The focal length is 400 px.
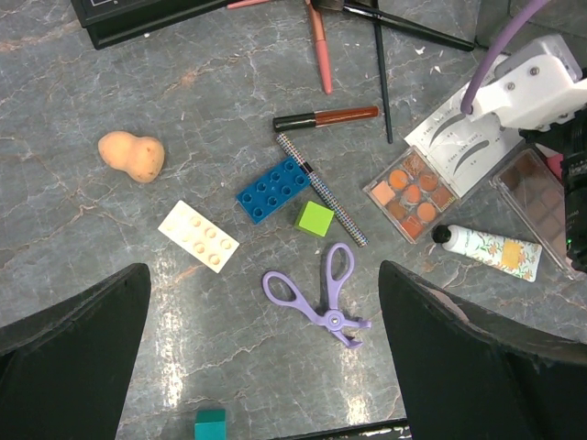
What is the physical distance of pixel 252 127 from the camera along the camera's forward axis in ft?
1.21

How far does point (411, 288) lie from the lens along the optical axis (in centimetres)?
11.8

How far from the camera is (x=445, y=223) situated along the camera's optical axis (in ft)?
1.29

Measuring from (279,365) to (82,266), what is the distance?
0.19 m

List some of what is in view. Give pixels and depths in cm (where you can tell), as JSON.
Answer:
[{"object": "cream tube", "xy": [496, 252], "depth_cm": 38.2}, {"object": "clear case", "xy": [535, 196]}, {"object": "pink pencil", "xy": [320, 50], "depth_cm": 37.7}, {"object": "white lash card", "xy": [470, 141], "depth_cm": 40.3}, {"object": "purple curler", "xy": [334, 320], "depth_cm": 34.8}, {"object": "lip gloss", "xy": [326, 118], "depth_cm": 36.8}]

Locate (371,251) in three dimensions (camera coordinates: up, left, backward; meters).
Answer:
(-0.030, -0.073, -0.377)

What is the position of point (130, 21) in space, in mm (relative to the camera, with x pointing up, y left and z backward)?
(176, 144, -339)

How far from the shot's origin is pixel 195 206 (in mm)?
352

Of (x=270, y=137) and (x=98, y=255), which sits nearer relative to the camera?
(x=98, y=255)

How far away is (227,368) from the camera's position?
345mm

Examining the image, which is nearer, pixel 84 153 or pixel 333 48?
pixel 84 153

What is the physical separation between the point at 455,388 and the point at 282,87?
33.2 cm

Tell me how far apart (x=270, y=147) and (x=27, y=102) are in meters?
0.22

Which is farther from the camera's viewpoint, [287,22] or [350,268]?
[287,22]

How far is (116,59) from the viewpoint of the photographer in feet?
1.15

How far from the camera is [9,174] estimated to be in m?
0.33

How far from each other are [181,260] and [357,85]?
23.6 cm

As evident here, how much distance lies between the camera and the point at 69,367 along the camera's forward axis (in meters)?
0.08
